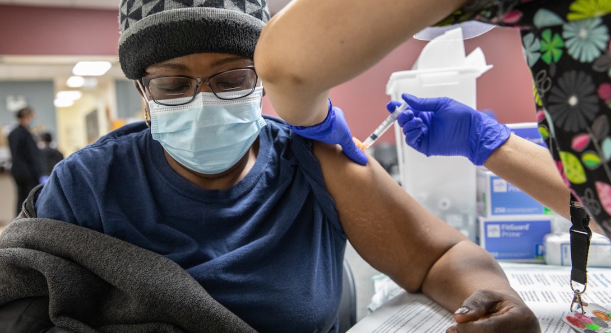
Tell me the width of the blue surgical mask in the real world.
14.5 centimeters

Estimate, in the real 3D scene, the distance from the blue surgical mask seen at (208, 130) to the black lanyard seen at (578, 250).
45.6 centimeters

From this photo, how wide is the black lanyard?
1.7 centimeters

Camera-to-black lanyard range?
62.6 centimeters

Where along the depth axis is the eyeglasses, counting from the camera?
72.8 centimeters

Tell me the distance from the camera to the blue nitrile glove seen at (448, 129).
80.4 centimeters

